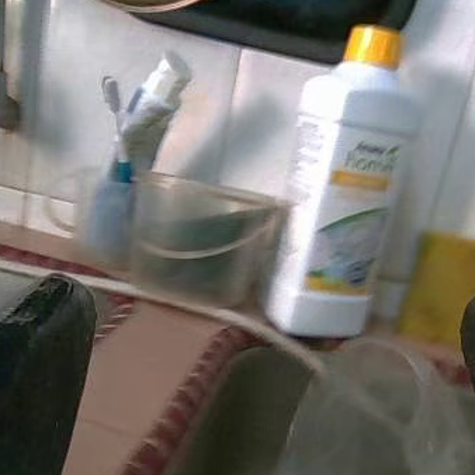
Operator: If this photo were rotated 360 degrees, which side would the yellow cap at pixel x=375, y=45 be on, right or left?
Robot: Right.
Operator: The yellow cap at pixel x=375, y=45 lands on which side, left or right, if the image is flipped side-to-side?
Robot: Left.
